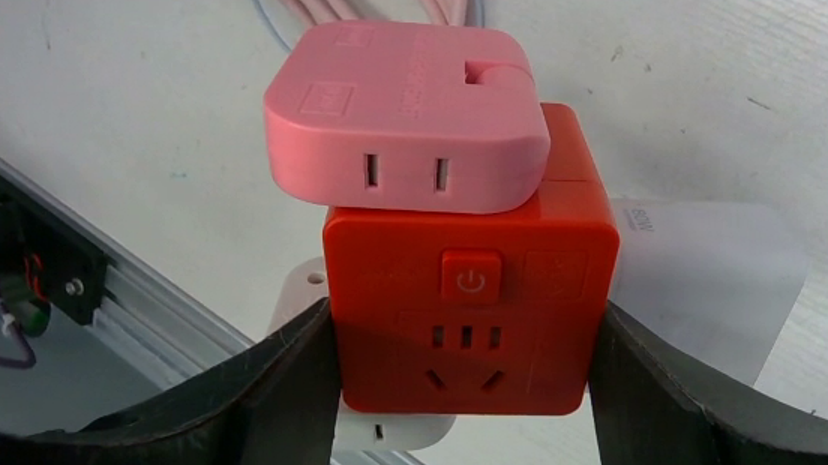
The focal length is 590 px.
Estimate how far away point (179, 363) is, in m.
0.44
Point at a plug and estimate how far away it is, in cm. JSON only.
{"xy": [392, 116], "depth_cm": 10.7}
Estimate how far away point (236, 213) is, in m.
0.38
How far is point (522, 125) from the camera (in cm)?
10.9
